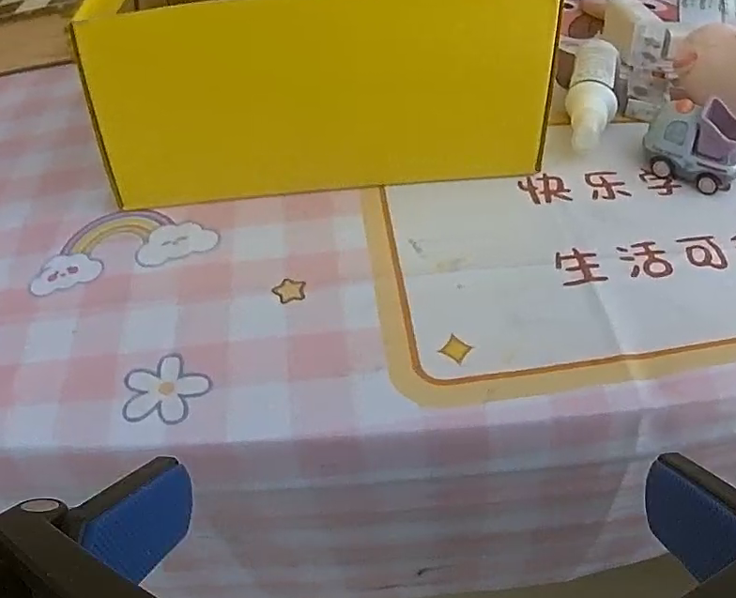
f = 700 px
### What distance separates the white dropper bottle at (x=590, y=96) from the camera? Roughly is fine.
40cm

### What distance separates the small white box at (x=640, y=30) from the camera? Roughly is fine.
46cm

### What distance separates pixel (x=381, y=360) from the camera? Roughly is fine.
30cm

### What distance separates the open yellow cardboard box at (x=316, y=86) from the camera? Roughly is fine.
34cm

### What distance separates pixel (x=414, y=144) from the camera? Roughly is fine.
37cm

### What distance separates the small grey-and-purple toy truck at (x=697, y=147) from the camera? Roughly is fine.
37cm

